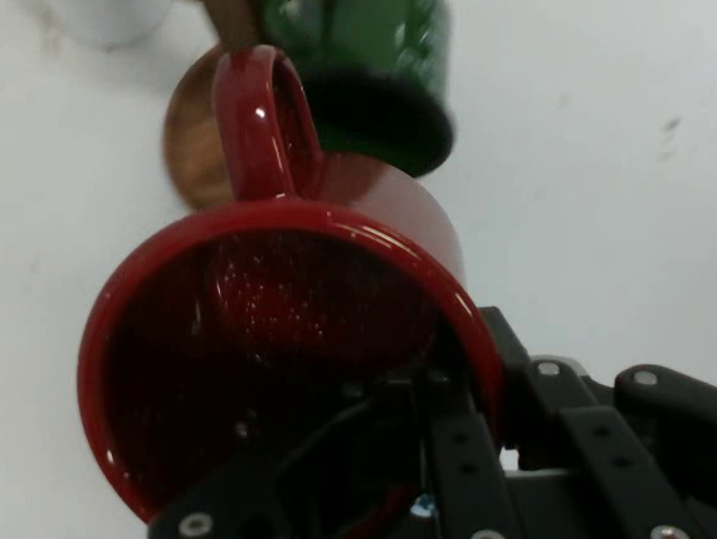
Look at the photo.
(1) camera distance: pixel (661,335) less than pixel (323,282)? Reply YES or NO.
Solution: NO
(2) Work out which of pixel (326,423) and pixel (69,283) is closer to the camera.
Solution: pixel (326,423)
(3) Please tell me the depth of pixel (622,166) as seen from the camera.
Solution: approximately 426 mm
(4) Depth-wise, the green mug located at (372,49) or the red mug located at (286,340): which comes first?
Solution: the red mug
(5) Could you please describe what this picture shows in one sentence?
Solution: A black robotic gripper is at the rim of a shiny red mug, with a green mug and a round wooden object behind it on a white surface.
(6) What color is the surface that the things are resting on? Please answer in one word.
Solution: White
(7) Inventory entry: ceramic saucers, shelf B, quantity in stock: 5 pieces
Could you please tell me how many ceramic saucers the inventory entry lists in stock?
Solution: The inventory entry lists 5 pieces in stock.
